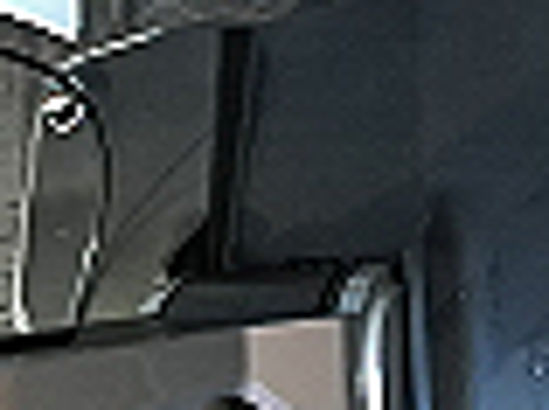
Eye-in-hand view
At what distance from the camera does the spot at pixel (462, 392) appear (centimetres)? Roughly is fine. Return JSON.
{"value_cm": 38}
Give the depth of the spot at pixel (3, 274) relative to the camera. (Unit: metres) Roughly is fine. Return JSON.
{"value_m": 1.09}
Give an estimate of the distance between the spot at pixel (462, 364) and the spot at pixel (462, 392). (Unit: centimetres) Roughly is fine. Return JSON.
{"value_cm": 2}
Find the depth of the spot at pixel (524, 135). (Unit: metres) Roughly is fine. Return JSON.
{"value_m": 0.40}
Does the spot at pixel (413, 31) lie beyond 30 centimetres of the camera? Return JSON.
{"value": true}
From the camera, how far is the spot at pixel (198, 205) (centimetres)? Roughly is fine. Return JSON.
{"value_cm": 54}
